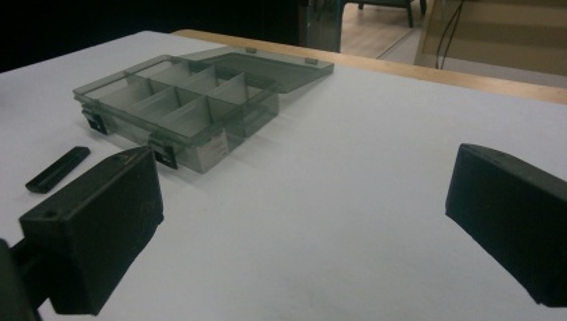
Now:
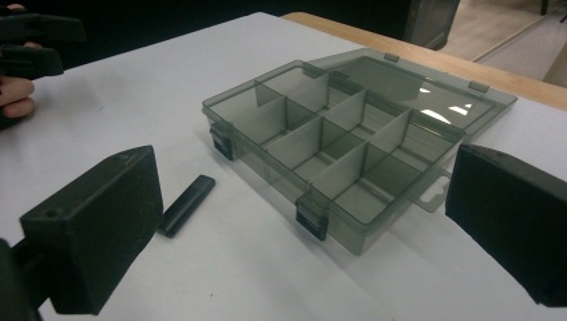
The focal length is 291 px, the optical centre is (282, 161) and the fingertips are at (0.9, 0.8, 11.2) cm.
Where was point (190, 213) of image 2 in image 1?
[65, 173]
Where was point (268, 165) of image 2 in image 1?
[127, 122]
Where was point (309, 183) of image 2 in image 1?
[155, 124]
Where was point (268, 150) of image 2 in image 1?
[126, 110]
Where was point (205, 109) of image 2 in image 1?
[78, 96]
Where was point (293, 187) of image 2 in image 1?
[145, 132]
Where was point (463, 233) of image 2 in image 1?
[282, 146]
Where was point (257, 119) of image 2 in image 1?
[123, 96]
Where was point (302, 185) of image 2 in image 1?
[152, 128]
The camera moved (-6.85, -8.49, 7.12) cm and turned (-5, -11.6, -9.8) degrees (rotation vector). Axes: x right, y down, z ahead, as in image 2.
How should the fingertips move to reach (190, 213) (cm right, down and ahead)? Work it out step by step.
Match in image 1: (65, 173)
Lens distortion: small
Corrected for the turn = (65, 173) rotated by (5, 11.6, 9.8) degrees = (148, 119)
Disparity in y = 119 − 213 = -94 px
Pixels from centre = 119 − 161 = -42 px
Depth = (focal length × move down − pixels from centre × move ahead) / disparity = (291 × (-8.49) − (-42) × 7.12) / (-94) = (-2470.59 − (-299.04)) / (-94) = -2171.55 / (-94) = 23.1 cm
Right of the camera = (x − centre x) × depth / focal length = (190 − 282) × 23.1 / 291 = -7.3 cm
Down from the camera = (y − centre y) × depth / focal length = (213 − 161) × 23.1 / 291 = 4.1 cm
Offset = (right, down, depth) − fingertips = (-7.3, 4.1, 23.1) − (0.9, 0.8, 11.2) = (-8.2, 3.3, 11.9) cm
Between the fingers? no
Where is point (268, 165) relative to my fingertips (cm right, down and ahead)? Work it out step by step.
Match in image 1: (127, 122)
Lens distortion: small
Corrected for the turn = (127, 122) rotated by (5, 11.6, 9.8) degrees = (204, 80)
Disparity in y = 80 − 165 = -85 px
Pixels from centre = 80 − 161 = -81 px
Depth = (focal length × move down − pixels from centre × move ahead) / disparity = (291 × (-8.49) − (-81) × 7.12) / (-85) = (-2470.59 − (-576.72)) / (-85) = -1893.87 / (-85) = 22.3 cm
Right of the camera = (x − centre x) × depth / focal length = (268 − 282) × 22.3 / 291 = -1.1 cm
Down from the camera = (y − centre y) × depth / focal length = (165 − 161) × 22.3 / 291 = 0.3 cm
Offset = (right, down, depth) − fingertips = (-1.1, 0.3, 22.3) − (0.9, 0.8, 11.2) = (-2.0, -0.5, 11.1) cm
Between the fingers? no
